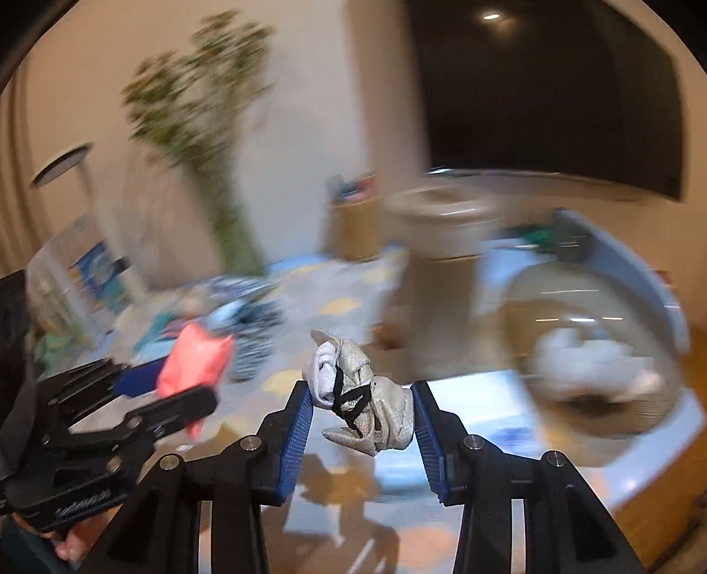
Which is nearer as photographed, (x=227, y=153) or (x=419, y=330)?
(x=419, y=330)

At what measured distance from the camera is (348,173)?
52.9cm

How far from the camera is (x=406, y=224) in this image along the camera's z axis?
0.582 feet

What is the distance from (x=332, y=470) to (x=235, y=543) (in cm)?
21.4

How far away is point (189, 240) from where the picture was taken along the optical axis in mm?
579

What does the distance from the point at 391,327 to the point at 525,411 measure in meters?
0.178

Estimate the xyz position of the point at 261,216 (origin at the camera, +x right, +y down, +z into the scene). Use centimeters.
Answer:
(-19.3, -15.2, 56.6)

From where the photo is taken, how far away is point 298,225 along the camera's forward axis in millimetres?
585

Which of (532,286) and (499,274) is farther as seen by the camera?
(499,274)

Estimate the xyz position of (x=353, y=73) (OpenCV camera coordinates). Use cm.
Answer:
(-0.2, -40.2, 41.6)

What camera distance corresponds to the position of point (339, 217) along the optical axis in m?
0.496

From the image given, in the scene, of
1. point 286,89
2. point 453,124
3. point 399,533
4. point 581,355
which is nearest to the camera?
point 399,533

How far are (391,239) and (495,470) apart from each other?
0.571 metres

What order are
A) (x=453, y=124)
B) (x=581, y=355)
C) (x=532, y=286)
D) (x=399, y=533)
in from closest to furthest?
(x=399, y=533), (x=581, y=355), (x=532, y=286), (x=453, y=124)

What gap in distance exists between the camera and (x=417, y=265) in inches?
7.37

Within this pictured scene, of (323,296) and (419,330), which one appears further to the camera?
(323,296)

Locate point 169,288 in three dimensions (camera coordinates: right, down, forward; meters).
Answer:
(-0.489, -0.009, 0.639)

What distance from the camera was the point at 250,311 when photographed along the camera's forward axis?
0.398 meters

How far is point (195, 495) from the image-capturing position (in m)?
0.057

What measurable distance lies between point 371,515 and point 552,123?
647 millimetres

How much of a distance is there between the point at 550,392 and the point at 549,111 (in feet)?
1.615

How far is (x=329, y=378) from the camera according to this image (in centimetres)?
11.8

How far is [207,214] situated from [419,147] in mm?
430
